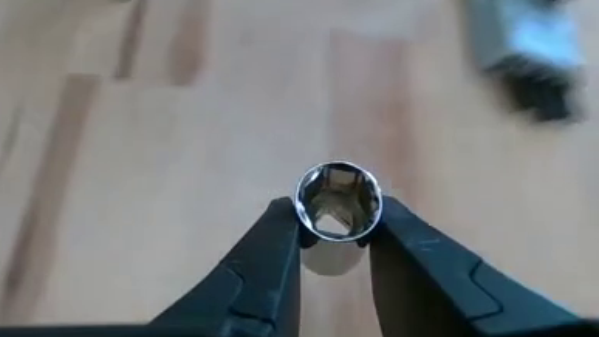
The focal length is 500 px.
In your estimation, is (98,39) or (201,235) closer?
(201,235)

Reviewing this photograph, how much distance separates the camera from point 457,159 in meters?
0.175

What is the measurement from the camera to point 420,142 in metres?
0.175

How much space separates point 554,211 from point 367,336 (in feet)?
0.270

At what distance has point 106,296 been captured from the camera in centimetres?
13.3

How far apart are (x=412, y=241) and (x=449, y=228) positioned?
8.6 cm

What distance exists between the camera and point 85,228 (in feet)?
0.458

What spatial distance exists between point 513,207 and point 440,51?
67 millimetres

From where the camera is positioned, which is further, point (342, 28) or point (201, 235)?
point (342, 28)

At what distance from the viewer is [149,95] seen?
0.162m

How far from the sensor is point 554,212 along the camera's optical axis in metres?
0.174

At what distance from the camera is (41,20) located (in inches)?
6.53

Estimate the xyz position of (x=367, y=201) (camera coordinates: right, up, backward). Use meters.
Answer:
(0.014, -0.007, -0.102)

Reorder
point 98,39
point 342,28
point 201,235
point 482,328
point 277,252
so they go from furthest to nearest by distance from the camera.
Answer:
point 342,28 → point 98,39 → point 201,235 → point 277,252 → point 482,328

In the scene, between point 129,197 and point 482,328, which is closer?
point 482,328

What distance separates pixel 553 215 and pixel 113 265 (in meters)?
0.142

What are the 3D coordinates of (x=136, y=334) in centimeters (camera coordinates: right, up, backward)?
(-1.1, -1.2, -3.6)

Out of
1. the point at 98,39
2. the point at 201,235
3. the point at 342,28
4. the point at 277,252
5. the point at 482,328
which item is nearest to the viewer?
the point at 482,328

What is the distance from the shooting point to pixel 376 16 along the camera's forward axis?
198 mm

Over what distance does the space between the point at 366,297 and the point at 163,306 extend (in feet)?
0.187

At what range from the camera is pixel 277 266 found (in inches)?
2.91

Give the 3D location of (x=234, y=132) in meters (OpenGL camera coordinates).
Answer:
(-0.021, 0.012, -0.162)
